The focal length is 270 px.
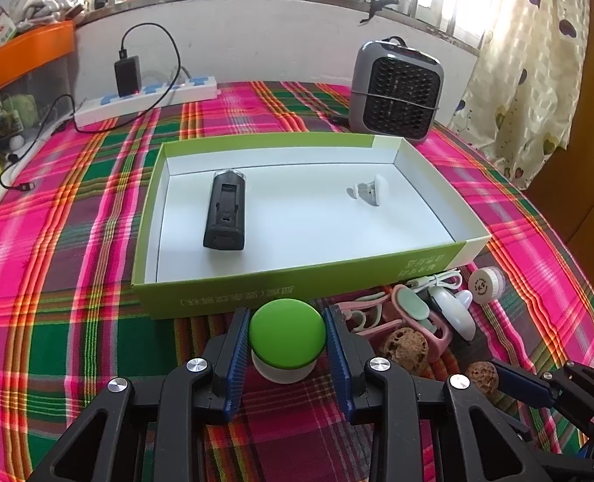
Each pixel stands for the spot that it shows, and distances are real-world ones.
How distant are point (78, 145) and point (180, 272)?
11.67 inches

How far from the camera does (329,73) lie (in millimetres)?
533

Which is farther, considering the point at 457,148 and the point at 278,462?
the point at 457,148

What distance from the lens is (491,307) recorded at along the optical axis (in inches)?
6.60

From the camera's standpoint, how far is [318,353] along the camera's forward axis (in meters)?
0.102

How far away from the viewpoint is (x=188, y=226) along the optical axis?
0.182 metres

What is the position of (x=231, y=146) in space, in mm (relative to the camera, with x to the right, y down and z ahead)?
(-56, -82, 219)

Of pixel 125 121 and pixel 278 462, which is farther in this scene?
pixel 125 121

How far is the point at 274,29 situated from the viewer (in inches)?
17.12

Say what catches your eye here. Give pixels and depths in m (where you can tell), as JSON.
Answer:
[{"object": "tabletop", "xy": [47, 297]}, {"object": "green cap", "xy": [287, 333], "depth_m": 0.106}, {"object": "box", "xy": [243, 293], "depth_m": 0.131}]

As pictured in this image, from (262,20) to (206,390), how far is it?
0.612 metres

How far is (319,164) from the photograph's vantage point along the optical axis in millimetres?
255

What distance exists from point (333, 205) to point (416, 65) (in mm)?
210

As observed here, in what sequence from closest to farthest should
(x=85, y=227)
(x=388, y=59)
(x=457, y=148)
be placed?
(x=85, y=227), (x=388, y=59), (x=457, y=148)

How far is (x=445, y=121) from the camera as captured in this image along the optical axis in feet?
2.234

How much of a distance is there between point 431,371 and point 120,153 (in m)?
0.353

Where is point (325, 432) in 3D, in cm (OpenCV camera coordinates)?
(1.5, 9.2, 10.6)

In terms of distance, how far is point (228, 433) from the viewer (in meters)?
0.100
